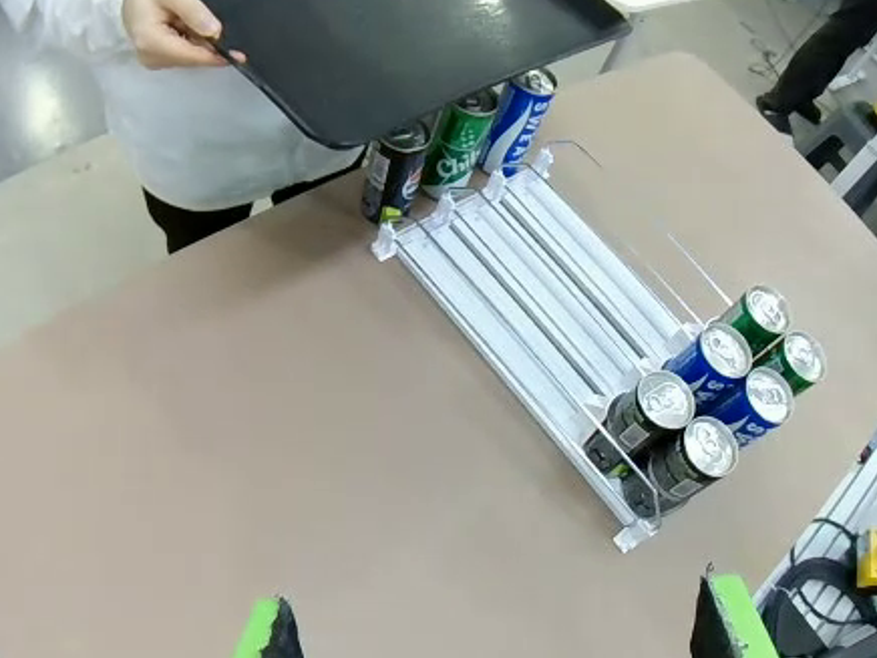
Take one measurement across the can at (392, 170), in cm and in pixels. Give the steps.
Actual size ≈ 5.1 cm
Edge pixels: (368, 166), (421, 176)
Apparent size = √((421 − 368)² + (176 − 166)²) = 54 px
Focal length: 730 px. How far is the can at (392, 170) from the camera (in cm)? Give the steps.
Depth = focal length × actual size ÷ apparent size = 730 × 5.1 ÷ 54 = 68.9 cm
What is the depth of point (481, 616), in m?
0.58
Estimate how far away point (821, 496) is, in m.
0.72
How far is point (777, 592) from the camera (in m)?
0.81
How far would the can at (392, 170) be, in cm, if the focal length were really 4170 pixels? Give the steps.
Depth = focal length × actual size ÷ apparent size = 4170 × 5.1 ÷ 54 = 393.8 cm
